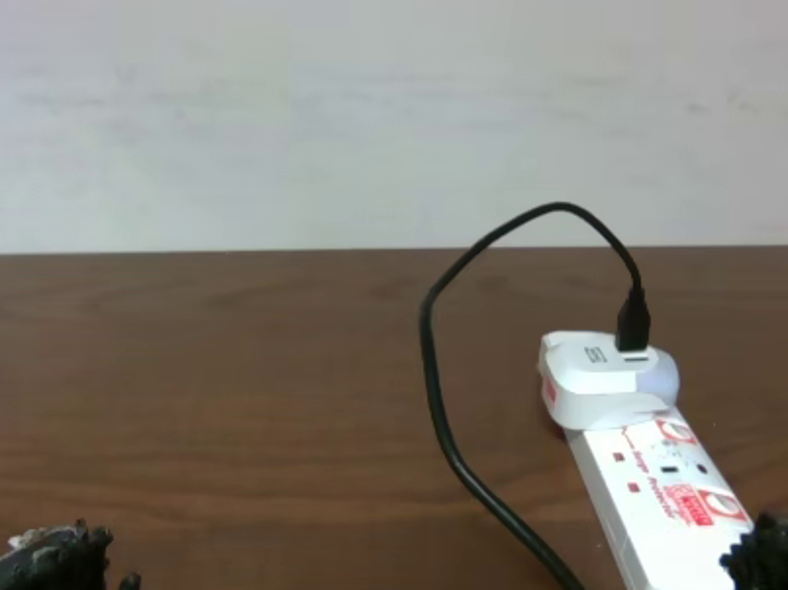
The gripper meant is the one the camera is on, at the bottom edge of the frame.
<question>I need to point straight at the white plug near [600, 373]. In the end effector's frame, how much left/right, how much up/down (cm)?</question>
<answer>right by 10.0; down by 7.9</answer>
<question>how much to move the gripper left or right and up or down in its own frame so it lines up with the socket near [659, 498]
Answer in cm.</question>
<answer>right by 11.7; down by 11.6</answer>
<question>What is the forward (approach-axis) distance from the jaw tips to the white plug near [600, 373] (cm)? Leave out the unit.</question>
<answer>23.0</answer>
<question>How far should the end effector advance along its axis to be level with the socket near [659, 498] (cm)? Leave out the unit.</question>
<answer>17.1</answer>
